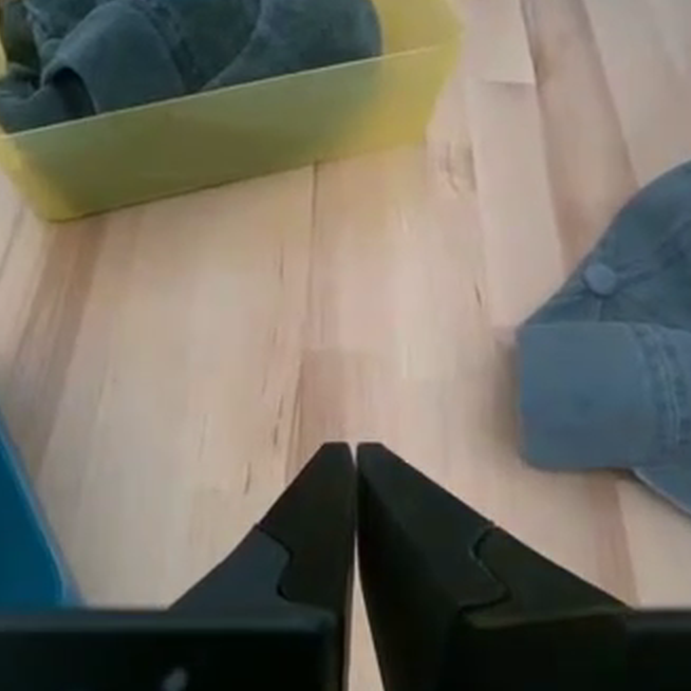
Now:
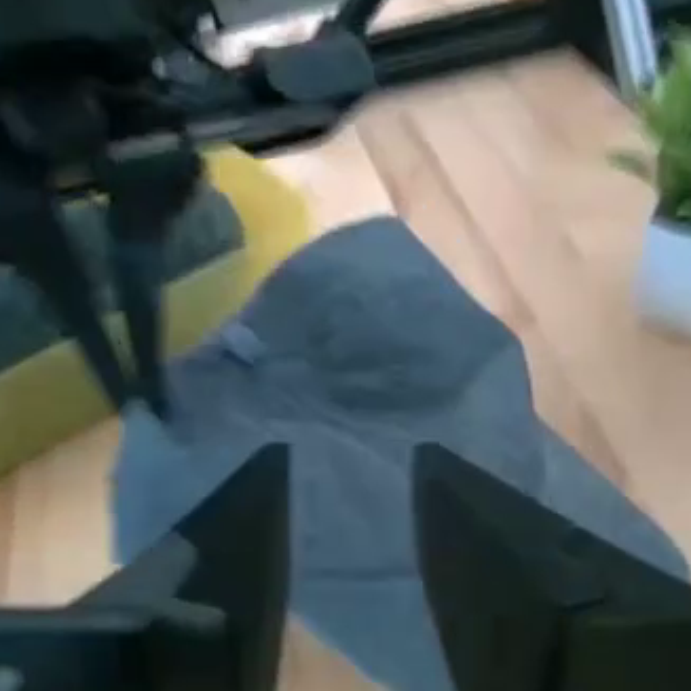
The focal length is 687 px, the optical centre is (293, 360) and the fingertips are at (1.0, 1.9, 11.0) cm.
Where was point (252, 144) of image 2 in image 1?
out of view
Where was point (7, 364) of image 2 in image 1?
[132, 102]
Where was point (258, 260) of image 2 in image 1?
[390, 71]
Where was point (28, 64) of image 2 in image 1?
out of view
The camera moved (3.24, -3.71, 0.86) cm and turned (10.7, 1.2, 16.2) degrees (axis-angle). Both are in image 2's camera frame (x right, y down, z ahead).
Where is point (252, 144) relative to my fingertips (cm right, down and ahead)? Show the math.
In image 1: out of view, so can't triangulate
Estimated depth ≈ 23.1 cm
Right of the camera = (x - centre x) × depth / focal length = (252 - 293) × 23.1 / 687 = -1.4 cm
Down from the camera = (y - centre y) × depth / focal length = (144 - 360) × 23.1 / 687 = -7.3 cm
From the fingertips = (right, down, depth) - fingertips = (-1.4, -7.3, 23.1) - (1.0, 1.9, 11.0) = (-2.4, -9.2, 12.1) cm
Between the fingers? no
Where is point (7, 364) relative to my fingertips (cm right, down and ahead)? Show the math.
In image 1: (132, 102)
Lens distortion: small
Without the rotation = (132, 102) rotated by (-10.7, -1.2, -16.2) degrees = (79, 292)
Parallax in x = 79 - 7 = 72 px
Pixels from centre = 79 - 293 = -214 px
Depth = (focal length × move right - pixels from centre × move ahead) / parallax = (687 × 3.24 - (-214) × 0.86) / 72 = (2225.88 - (-184.04)) / 72 = 2409.92 / 72 = 33.5 cm
Right of the camera = (x - centre x) × depth / focal length = (7 - 293) × 33.5 / 687 = -13.9 cm
Down from the camera = (y - centre y) × depth / focal length = (364 - 360) × 33.5 / 687 = 0.2 cm
From the fingertips = (right, down, depth) - fingertips = (-13.9, 0.2, 33.5) - (1.0, 1.9, 11.0) = (-14.9, -1.7, 22.5) cm
Between the fingers? no
